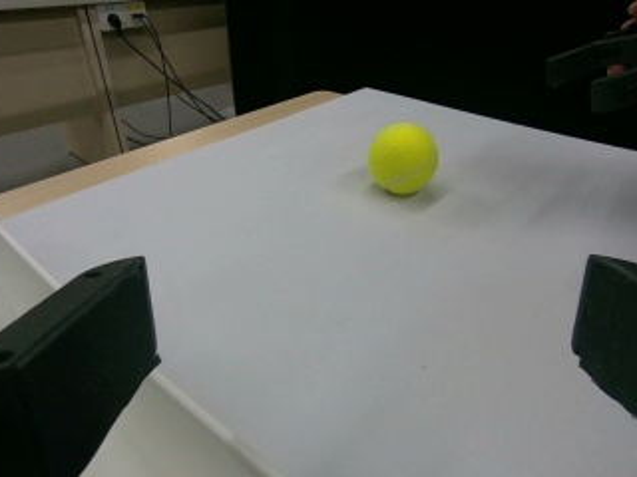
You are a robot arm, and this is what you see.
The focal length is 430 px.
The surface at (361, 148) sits 52.9 cm from the camera.
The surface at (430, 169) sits 40.2 cm from the camera.
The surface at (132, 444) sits 19.6 cm from the camera.
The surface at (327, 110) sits 64.4 cm from the camera.
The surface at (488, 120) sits 62.1 cm from the camera.
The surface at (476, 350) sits 26.6 cm from the camera.
